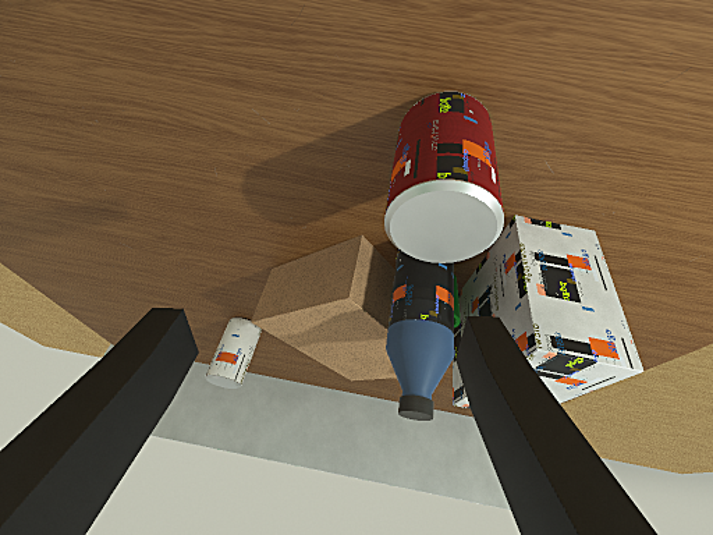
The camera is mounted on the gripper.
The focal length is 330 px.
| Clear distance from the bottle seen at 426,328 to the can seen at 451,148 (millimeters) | 79 millimeters |
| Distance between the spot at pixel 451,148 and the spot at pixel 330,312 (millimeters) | 228 millimeters |
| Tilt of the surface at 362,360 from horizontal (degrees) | 0 degrees |
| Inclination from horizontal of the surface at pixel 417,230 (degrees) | 0 degrees |
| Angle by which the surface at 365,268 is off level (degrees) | 90 degrees |
